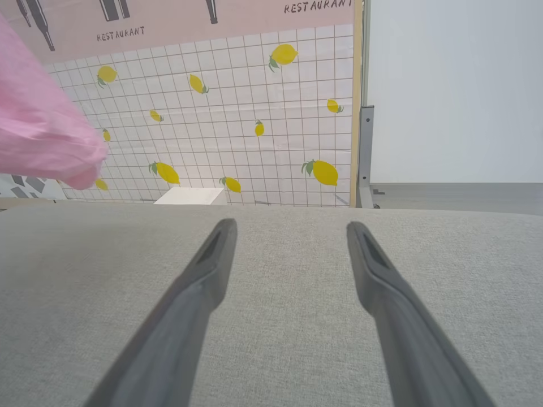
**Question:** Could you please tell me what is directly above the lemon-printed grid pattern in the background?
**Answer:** A pink band printed with the word "RESTAURANT" and dark utensil-like shapes is above it.

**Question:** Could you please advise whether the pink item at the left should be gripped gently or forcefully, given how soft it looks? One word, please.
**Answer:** Gently

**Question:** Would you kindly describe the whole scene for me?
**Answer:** Two dark gripper fingers point forward over a plain grey surface. Behind it stands a white gridded panel decorated with yellow lemons, with a pink band of printed lettering above it and a plain pale area to the right. Something soft and pink comes into view at the left.

**Question:** What's the z-distance of pixel (356, 167) from the camera? Reply in plain English.
**Answer:** Pixel (356, 167) has a depth from the camera of 33.8 inches.

**Question:** Estimate the distance that separates the lemon-patterned partition near (237, 112) and pixel (400, 179). Reply in plain English.
**Answer:** Pixel (400, 179) lies at a distance from the lemon-patterned partition near (237, 112) of about 24.3 inches.

**Question:** Tell me the distance from the viewpoint to the lemon-patterned partition near (237, 112). Reply in plain English.
**Answer:** As far as I can tell, the lemon-patterned partition near (237, 112) is 34.1 inches from the camera.

**Question:** Could you check which is nearer to the camera, pixel (117, 99) or pixel (428, 346)? Reply in plain English.
**Answer:** Between pixel (117, 99) and pixel (428, 346), the lens is nearest to pixel (428, 346).

